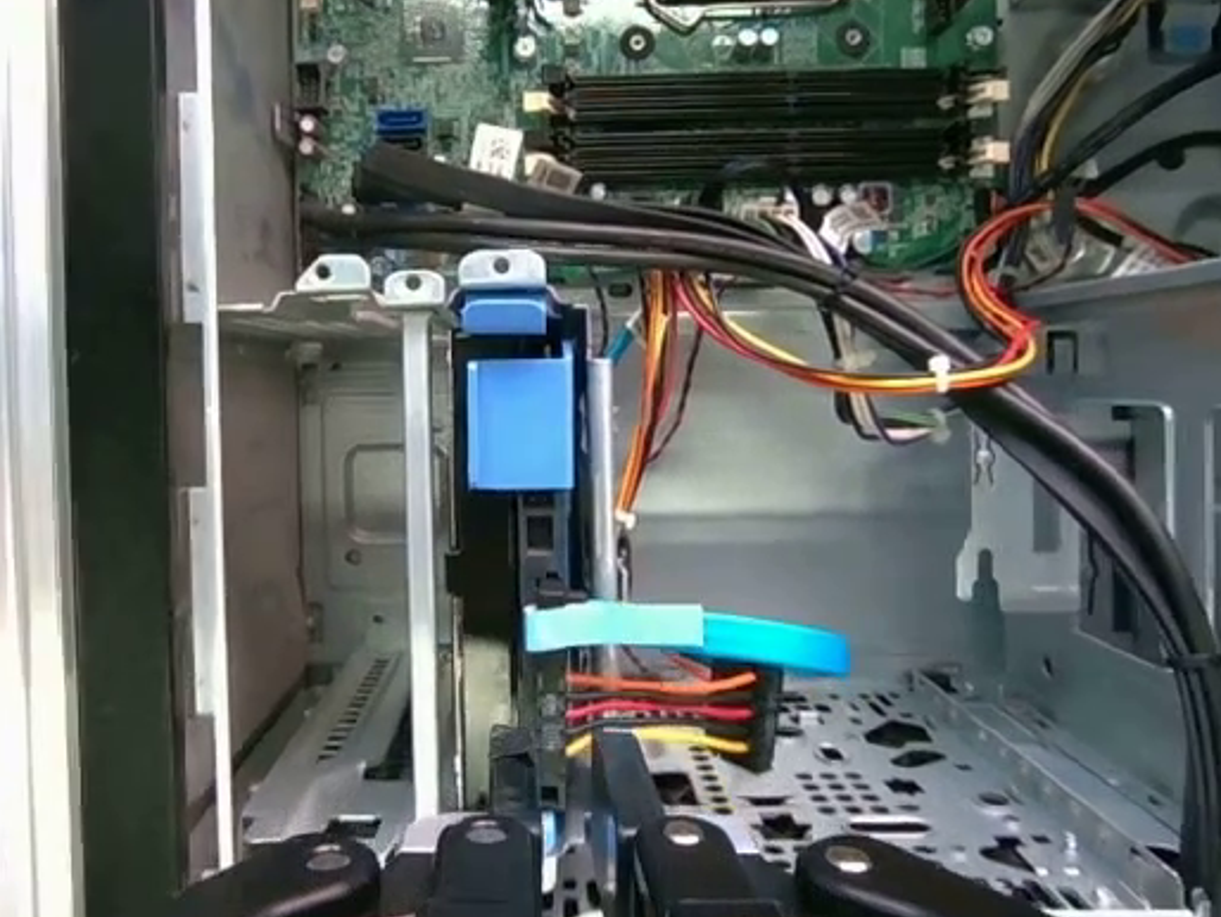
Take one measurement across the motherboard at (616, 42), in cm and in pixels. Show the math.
Actual size ~ 24.3 cm
Edges: (298, 42), (998, 42)
Size in pixels = 998 - 298 = 700 px
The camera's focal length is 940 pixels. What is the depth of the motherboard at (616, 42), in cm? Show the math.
Distance from the camera = focal length * actual size / size in pixels = 940 * 24.3 / 700 = 32.6 cm
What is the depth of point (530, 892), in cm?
9.7
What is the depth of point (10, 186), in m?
0.350
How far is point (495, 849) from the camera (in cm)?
10.7
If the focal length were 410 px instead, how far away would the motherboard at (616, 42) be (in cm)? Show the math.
Distance from the camera = focal length * actual size / size in pixels = 410 * 24.3 / 700 = 14.2 cm
